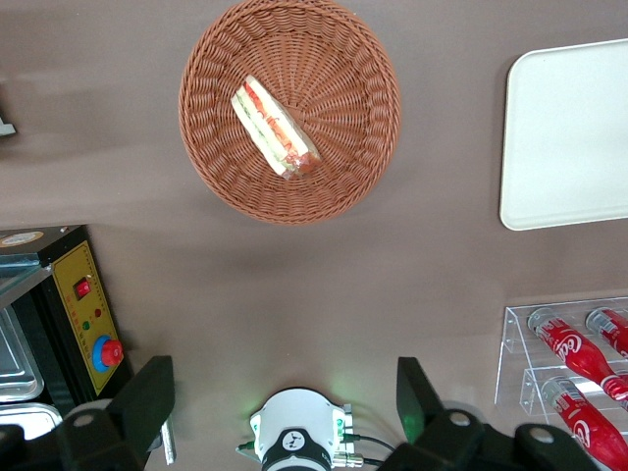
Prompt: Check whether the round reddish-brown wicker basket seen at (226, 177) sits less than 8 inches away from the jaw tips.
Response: no

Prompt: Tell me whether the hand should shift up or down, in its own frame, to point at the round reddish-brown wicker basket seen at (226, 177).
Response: up

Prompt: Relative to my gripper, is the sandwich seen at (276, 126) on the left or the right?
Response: left

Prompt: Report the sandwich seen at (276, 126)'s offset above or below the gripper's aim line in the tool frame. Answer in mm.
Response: 140 millimetres up

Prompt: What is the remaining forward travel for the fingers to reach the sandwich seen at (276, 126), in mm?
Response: 329 millimetres

